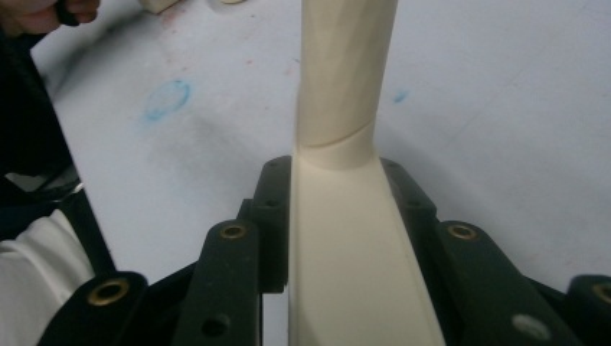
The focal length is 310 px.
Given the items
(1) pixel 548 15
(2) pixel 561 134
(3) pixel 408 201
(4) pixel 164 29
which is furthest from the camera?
(4) pixel 164 29

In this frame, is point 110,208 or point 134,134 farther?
point 134,134

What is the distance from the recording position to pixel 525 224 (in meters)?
0.158

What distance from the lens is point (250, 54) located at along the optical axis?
282 mm

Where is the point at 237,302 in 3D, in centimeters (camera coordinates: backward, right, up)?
(-5.3, -1.1, -2.2)

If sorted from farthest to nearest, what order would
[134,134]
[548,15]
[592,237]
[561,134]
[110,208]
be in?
1. [134,134]
2. [110,208]
3. [548,15]
4. [561,134]
5. [592,237]

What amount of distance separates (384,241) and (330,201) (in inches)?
0.71

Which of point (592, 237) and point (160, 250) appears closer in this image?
point (592, 237)

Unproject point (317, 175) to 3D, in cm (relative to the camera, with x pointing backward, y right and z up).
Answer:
(-9.3, 0.4, -0.1)

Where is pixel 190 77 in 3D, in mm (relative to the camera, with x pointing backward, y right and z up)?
(-293, -107, 90)

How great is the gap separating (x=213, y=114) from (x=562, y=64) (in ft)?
0.801

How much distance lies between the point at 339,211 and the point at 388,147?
0.128m

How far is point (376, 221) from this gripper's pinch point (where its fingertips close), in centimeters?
3.5

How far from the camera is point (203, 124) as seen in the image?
0.260m

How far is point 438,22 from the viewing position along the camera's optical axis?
9.13 inches

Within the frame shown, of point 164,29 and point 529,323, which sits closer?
point 529,323

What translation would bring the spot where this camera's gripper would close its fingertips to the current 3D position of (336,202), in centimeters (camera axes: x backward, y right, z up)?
(2.8, 0.0, -0.1)

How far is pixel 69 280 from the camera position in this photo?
26.6cm

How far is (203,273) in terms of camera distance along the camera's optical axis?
0.059 m

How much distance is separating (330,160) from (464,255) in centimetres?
4.5

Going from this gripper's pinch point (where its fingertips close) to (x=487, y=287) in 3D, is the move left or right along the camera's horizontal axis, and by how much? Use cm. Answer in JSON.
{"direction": "right", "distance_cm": 2.4}

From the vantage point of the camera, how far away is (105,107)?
0.314 metres

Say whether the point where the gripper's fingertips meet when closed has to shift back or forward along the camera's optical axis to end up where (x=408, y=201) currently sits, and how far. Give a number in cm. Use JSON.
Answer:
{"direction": "back", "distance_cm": 2.8}

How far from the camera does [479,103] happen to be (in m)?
0.194

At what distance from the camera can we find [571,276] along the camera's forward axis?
5.65 inches

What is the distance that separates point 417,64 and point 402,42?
25 millimetres

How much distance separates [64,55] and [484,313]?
1.637 feet
